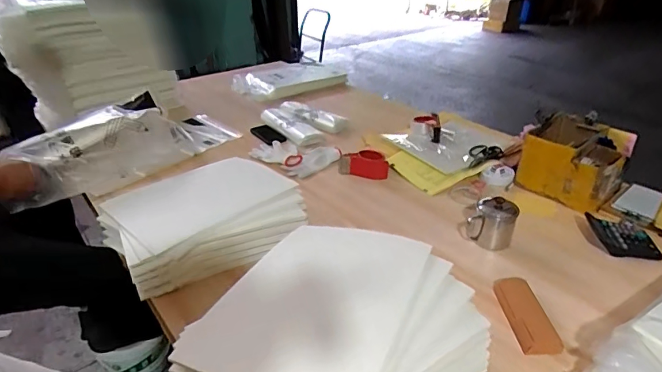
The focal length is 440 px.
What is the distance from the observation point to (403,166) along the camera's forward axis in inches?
53.67

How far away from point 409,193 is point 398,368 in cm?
71.8

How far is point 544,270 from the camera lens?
96.9 centimetres

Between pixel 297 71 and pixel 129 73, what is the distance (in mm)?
779

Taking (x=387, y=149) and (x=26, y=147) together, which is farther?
(x=387, y=149)

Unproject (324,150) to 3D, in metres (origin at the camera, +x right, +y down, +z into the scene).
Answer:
(-0.020, -0.115, 1.436)

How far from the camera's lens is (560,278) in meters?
0.94

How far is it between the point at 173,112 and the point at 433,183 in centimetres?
114.3

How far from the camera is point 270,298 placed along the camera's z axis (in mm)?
691

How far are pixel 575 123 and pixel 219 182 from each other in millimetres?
1026

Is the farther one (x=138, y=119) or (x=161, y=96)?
(x=161, y=96)

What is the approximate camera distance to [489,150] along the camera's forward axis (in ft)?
4.70

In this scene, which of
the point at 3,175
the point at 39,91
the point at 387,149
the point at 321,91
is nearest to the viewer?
the point at 3,175

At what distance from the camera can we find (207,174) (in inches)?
44.54

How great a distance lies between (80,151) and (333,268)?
0.71 metres

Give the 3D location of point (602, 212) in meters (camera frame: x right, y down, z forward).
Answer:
(0.696, 0.068, 1.132)

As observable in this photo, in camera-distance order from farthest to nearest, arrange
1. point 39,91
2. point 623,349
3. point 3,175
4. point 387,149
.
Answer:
point 39,91, point 387,149, point 3,175, point 623,349

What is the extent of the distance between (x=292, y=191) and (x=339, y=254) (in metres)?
0.34

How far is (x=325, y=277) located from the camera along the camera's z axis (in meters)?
0.72

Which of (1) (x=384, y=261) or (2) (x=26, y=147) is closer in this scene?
(1) (x=384, y=261)

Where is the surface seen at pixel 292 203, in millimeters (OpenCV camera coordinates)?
(-90, 41, 1039)

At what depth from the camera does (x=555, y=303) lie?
87.1 cm

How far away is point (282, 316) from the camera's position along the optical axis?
66.7 cm
